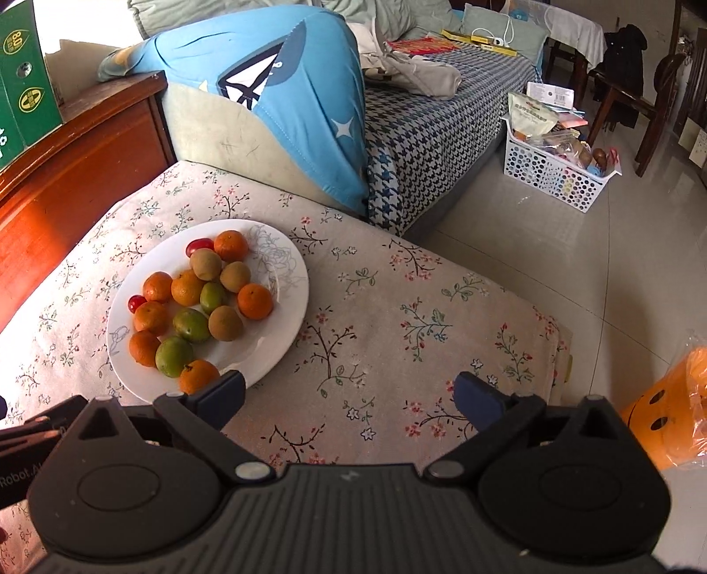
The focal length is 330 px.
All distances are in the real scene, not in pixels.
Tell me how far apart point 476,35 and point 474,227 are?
111.0 centimetres

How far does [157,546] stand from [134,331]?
0.285 m

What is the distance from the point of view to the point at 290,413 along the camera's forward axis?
22.8 centimetres

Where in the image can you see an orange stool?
(663, 411)

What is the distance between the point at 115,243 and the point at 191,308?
8.29 inches

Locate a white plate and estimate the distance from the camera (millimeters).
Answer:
(273, 340), 249 millimeters

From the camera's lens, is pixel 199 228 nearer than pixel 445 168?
Yes

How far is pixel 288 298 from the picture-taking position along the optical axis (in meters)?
0.271

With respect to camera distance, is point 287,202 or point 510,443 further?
point 287,202

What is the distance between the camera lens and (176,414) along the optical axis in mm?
73

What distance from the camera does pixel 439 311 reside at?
27.0 centimetres

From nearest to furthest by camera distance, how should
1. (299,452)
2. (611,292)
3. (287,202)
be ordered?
(299,452) → (287,202) → (611,292)

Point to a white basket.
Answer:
[556,172]

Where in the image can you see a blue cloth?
(282, 88)

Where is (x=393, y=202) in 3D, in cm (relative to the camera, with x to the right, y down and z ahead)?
(5.9, -12.4, 41.9)

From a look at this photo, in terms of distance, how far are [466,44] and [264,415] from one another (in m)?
1.575

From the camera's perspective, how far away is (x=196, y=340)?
0.244 m

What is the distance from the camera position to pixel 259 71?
0.261 metres

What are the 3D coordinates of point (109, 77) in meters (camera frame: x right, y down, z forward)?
(-0.470, -0.432, 0.405)

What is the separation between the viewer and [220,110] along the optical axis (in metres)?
0.330

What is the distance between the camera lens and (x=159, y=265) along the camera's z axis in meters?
0.305
